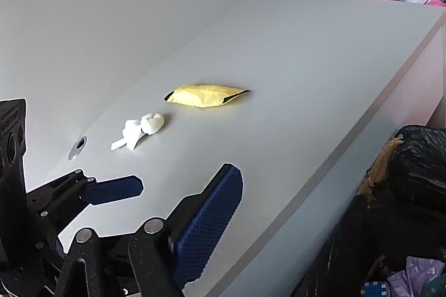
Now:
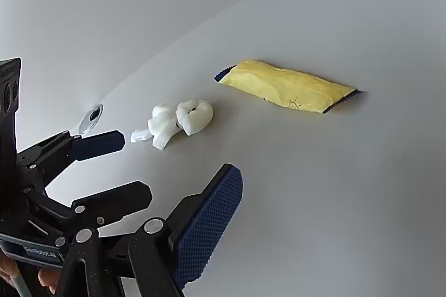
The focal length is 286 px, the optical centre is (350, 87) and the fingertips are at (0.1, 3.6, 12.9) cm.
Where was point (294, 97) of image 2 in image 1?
[209, 99]
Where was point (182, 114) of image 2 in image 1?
[145, 122]
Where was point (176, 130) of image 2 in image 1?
[141, 135]
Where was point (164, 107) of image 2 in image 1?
[133, 120]
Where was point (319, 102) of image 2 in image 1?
[221, 98]
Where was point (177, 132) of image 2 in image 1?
[142, 135]
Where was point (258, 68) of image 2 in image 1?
[189, 87]
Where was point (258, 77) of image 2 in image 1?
[189, 92]
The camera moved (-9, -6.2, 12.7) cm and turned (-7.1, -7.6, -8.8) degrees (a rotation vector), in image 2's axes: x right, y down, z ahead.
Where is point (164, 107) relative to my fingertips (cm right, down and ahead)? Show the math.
Match in image 1: (133, 120)
Lens distortion: too large to triangulate
Estimated depth ≈ 24.3 cm
Right of the camera ≈ -18.9 cm
Down from the camera ≈ 2.0 cm
From the fingertips = (right, down, depth) - fingertips = (-18.9, 2.0, 24.3) - (0.1, 3.6, 12.9) = (-19.0, -1.6, 11.4) cm
Would the fingertips close on that exact spot? no
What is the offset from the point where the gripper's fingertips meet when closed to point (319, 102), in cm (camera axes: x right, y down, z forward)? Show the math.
Match in image 1: (221, 98)
Lens distortion: large, but it mostly cancels out here
Without the rotation = (221, 98) rotated by (7.1, 7.6, 8.8) degrees = (266, 47)
Parallax in y = 47 - 102 = -55 px
Pixels from centre = 47 - 87 = -40 px
Depth = (focal length * move down - pixels from centre * move ahead) / parallax = (286 * (-6.2) - (-40) * 12.7) / (-55) = (-1773.2 - (-508)) / (-55) = -1265.2 / (-55) = 23.0 cm
Right of the camera = (x - centre x) * depth / focal length = (319 - 350) * 23.0 / 286 = -2.5 cm
Down from the camera = (y - centre y) * depth / focal length = (102 - 87) * 23.0 / 286 = 1.2 cm
From the fingertips = (right, down, depth) - fingertips = (-2.5, 1.2, 23.0) - (0.1, 3.6, 12.9) = (-2.6, -2.4, 10.1) cm
Would the fingertips close on that exact spot? no
